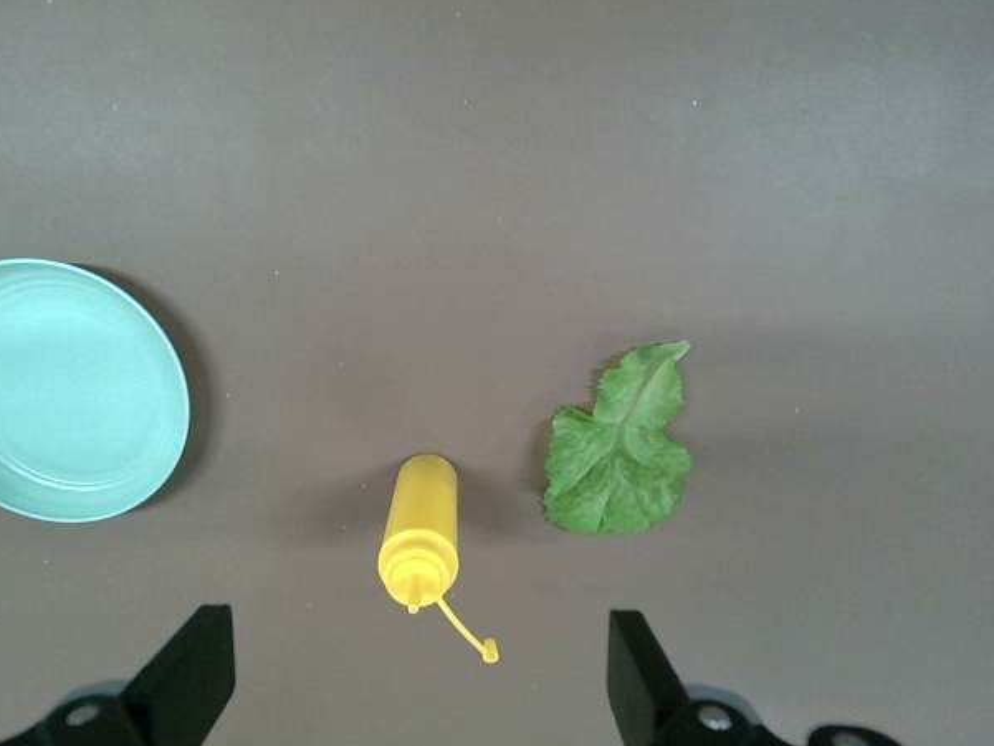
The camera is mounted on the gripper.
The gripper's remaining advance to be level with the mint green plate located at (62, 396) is 32.3 centimetres.
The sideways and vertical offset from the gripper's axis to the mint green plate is 29.4 centimetres left and 1.9 centimetres up.
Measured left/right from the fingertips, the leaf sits 12.7 centimetres right.
